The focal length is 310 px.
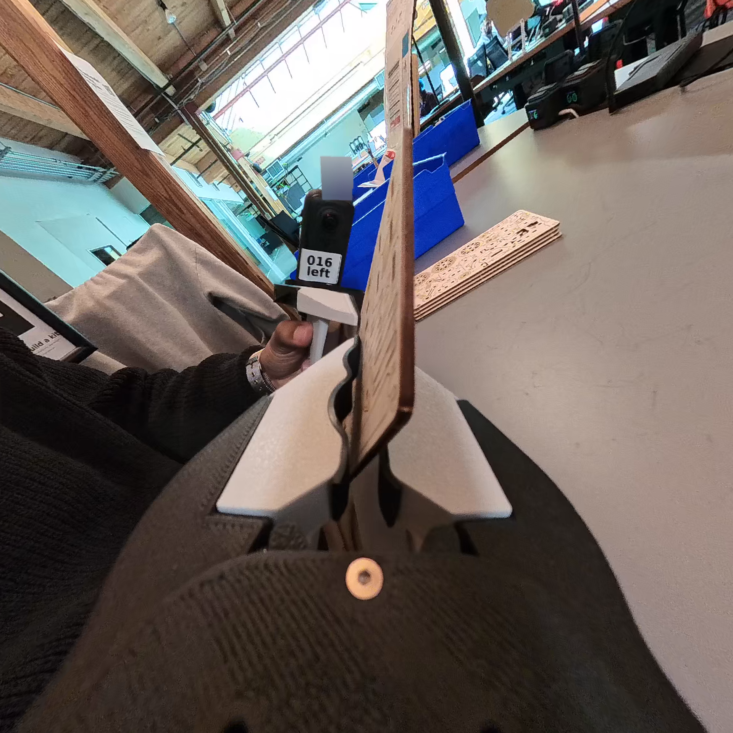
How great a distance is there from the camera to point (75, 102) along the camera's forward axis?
1364 mm

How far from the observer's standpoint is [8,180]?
3.272 meters

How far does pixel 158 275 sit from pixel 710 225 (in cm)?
115.8

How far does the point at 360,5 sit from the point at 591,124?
6.874 metres

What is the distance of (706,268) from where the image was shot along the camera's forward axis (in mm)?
190

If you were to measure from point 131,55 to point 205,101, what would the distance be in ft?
3.843

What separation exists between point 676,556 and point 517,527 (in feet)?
0.351

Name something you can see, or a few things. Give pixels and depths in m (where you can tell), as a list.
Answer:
- table (594, 357): 0.191 m
- sheet (386, 297)

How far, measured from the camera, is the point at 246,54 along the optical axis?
14.786 feet

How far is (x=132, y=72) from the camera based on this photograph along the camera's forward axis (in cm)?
399.7

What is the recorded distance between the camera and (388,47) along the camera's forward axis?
110.7 cm

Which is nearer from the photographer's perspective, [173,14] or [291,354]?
[291,354]

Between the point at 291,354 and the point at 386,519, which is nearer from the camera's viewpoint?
the point at 386,519

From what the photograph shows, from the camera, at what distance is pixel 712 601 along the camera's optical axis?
0.335ft

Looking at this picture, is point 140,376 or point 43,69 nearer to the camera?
point 140,376

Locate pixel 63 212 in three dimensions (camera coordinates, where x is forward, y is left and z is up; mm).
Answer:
(3677, 3617, 1846)

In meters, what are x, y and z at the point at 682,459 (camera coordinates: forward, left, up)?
(0.132, -0.136, -0.040)

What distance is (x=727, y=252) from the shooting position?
189 millimetres
